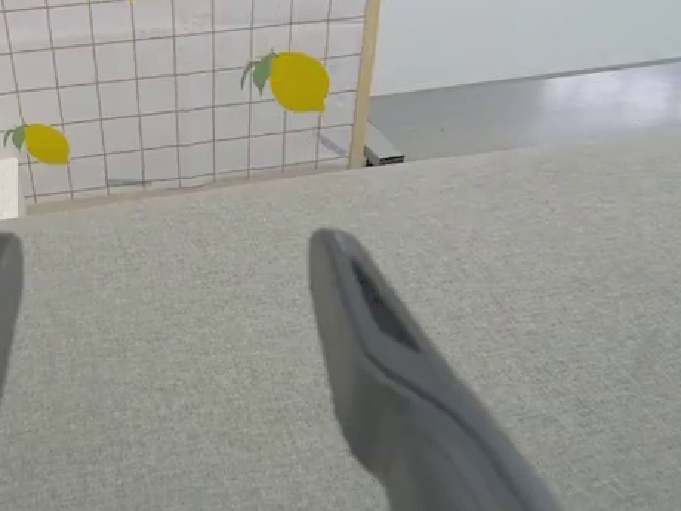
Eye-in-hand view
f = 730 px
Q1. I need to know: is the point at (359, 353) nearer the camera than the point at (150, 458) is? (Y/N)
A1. Y

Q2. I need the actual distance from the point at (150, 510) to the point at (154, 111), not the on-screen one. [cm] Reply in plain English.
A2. Somewhere around 73.6 cm.

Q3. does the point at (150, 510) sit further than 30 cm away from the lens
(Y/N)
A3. N

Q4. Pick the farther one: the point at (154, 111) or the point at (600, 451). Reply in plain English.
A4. Farther: the point at (154, 111)

